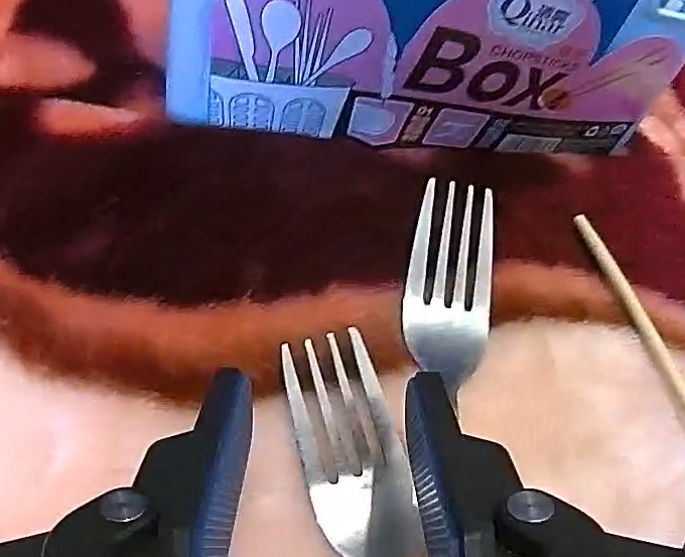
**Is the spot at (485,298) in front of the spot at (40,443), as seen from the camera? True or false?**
false

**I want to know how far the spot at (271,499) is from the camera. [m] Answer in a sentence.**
The camera is 0.129 m from the spot at (271,499).

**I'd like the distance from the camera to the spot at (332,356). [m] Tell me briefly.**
Roughly 0.147 m.

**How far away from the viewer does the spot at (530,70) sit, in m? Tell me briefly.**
About 0.179 m.

